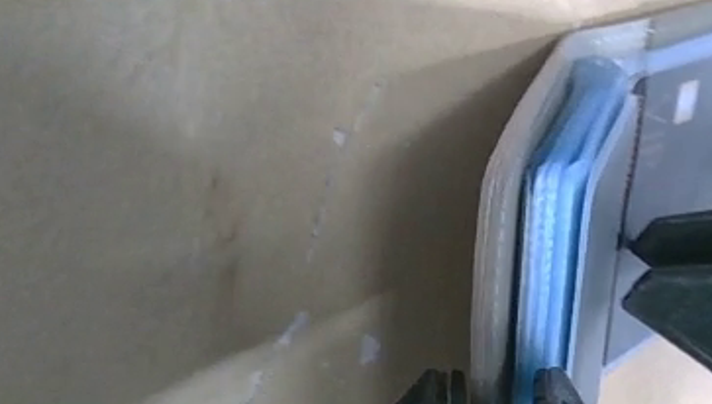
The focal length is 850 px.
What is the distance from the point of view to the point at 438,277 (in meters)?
0.18

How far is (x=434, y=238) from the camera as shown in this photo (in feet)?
0.57

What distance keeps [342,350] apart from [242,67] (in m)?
0.06

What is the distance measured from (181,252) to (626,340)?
14.2 cm

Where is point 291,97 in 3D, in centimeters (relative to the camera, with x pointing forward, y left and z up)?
(14.1, 0.9, 1.7)

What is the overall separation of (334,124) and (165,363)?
1.87 inches

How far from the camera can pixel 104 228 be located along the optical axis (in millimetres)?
129

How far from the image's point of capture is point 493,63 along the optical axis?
166 millimetres

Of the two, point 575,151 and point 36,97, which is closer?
point 36,97

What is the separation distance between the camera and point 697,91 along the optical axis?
208 millimetres

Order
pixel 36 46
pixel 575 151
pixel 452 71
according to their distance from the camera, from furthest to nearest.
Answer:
pixel 452 71
pixel 575 151
pixel 36 46

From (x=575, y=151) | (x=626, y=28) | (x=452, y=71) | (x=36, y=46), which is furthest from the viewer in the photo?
(x=626, y=28)

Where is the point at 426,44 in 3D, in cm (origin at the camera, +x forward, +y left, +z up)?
(15.4, -1.3, 2.8)

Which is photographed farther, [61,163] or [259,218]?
[259,218]

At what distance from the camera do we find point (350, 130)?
150mm

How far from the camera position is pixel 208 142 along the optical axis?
134 millimetres

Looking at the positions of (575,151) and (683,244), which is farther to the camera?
(683,244)

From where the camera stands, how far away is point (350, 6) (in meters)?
0.14

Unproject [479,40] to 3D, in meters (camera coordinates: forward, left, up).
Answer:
(0.162, -0.024, 0.031)

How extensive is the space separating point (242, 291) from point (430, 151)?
0.04m

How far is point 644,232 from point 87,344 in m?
0.13

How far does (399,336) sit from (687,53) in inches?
3.95

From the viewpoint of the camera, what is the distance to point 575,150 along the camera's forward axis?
0.14m
